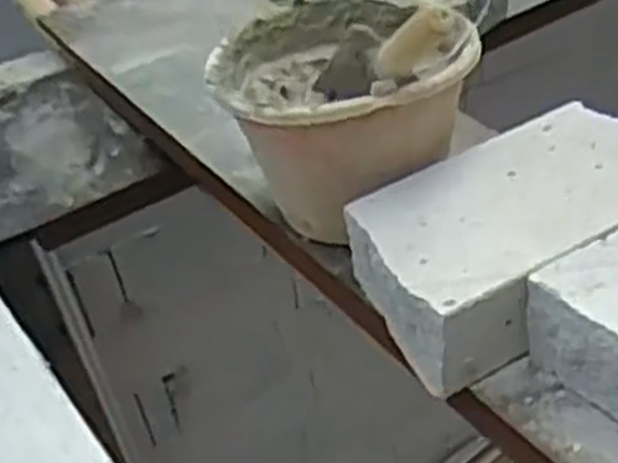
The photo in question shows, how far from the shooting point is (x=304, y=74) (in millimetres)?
1119

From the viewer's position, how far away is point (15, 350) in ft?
2.165

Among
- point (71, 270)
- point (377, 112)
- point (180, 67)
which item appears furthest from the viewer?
point (71, 270)

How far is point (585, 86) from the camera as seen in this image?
2644 millimetres

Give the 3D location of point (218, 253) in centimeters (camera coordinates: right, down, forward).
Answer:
(-19.8, 4.9, 221.9)

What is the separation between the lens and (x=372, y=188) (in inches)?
40.31

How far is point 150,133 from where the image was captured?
1427 millimetres

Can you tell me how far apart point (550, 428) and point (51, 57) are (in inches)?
51.69

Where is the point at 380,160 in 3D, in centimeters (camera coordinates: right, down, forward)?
(7.5, -7.4, 100.7)

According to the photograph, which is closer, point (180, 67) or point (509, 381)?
point (509, 381)

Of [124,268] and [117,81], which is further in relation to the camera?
[124,268]

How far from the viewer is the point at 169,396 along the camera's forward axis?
94.47 inches

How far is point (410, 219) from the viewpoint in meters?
0.940

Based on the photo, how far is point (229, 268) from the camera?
2.275 metres

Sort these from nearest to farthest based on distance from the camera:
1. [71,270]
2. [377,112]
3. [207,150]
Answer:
[377,112] → [207,150] → [71,270]

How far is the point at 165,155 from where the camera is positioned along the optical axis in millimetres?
1428

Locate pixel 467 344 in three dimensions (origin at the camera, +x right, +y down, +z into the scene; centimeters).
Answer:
(14.2, 10.2, 86.0)

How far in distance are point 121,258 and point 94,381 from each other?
32.2 cm

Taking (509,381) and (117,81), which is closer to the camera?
(509,381)

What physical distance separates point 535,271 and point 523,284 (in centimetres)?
1.8

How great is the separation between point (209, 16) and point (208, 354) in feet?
3.368

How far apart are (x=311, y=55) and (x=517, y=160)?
28.2cm

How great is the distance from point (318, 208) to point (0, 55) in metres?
1.047
